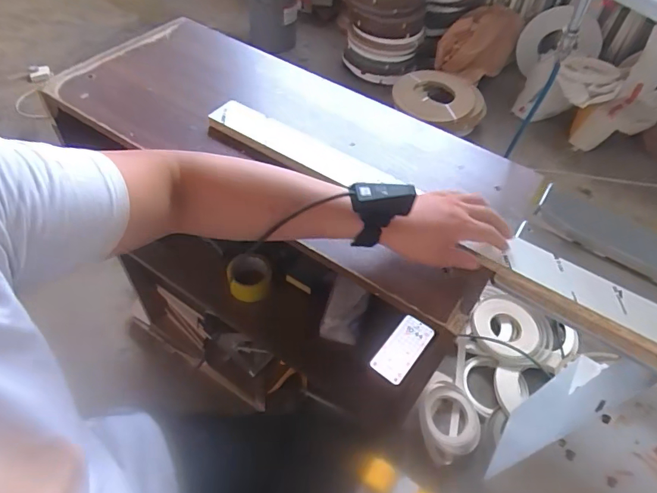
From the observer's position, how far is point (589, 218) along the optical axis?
65.5 centimetres

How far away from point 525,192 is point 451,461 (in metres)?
0.910

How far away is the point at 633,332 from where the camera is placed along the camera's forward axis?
537 mm

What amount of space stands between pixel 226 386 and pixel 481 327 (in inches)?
33.47

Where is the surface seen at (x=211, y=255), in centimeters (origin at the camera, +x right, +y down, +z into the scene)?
(-28.9, 2.3, 109.5)

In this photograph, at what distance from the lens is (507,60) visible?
2307 millimetres

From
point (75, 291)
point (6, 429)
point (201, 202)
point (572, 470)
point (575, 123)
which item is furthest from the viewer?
point (575, 123)

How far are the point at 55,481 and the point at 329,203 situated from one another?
0.333 metres

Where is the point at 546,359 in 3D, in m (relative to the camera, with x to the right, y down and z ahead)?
(0.726, 0.377, 1.478)

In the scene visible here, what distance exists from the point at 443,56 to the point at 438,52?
35 millimetres

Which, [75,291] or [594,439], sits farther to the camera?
[75,291]

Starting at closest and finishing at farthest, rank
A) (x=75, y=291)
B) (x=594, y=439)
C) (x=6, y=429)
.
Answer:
(x=6, y=429) → (x=594, y=439) → (x=75, y=291)

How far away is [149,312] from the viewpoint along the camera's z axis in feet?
4.594

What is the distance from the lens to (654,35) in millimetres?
1778

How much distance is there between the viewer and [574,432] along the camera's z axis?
0.731 metres

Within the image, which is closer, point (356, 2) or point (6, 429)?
point (6, 429)

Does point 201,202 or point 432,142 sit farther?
point 432,142

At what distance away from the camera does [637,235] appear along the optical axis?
63.4cm

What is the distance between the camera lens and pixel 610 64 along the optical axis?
7.345 feet

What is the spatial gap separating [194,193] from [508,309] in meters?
1.344

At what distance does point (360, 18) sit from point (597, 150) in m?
1.355

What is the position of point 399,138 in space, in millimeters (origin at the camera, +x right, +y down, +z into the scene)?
(119, -181, 745)

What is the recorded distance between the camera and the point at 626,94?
76.47 inches
